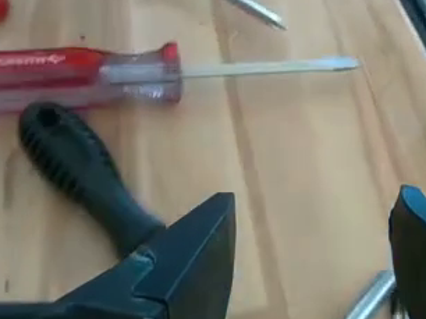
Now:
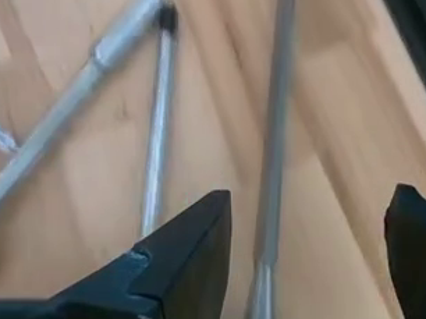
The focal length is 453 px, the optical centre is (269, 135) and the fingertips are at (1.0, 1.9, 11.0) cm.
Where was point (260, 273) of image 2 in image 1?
out of view
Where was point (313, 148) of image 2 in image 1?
out of view
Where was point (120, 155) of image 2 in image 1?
out of view
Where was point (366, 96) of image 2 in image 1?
out of view
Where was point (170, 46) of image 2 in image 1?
out of view
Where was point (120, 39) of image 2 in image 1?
[367, 312]
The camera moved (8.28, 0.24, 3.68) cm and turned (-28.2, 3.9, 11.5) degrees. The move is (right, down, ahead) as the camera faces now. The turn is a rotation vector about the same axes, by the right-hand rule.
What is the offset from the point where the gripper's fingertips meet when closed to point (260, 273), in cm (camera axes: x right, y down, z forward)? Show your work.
In image 1: out of view, so can't triangulate
Depth by eye ≈ 16.0 cm
Right of the camera = (x - centre x) × depth / focal length = (260 - 269) × 16.0 / 453 = -0.3 cm
Down from the camera = (y - centre y) × depth / focal length = (273 - 135) × 16.0 / 453 = 4.9 cm
Offset = (right, down, depth) - fingertips = (-0.3, 4.9, 16.0) - (1.0, 1.9, 11.0) = (-1.3, 3.0, 5.0) cm
Between the fingers? no
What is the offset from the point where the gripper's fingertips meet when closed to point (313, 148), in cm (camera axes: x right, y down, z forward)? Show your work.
In image 1: out of view, so can't triangulate
Depth by eye ≈ 17.2 cm
Right of the camera = (x - centre x) × depth / focal length = (313 - 269) × 17.2 / 453 = 1.7 cm
Down from the camera = (y - centre y) × depth / focal length = (148 - 135) × 17.2 / 453 = 0.5 cm
Offset = (right, down, depth) - fingertips = (1.7, 0.5, 17.2) - (1.0, 1.9, 11.0) = (0.7, -1.4, 6.2) cm
Between the fingers? no
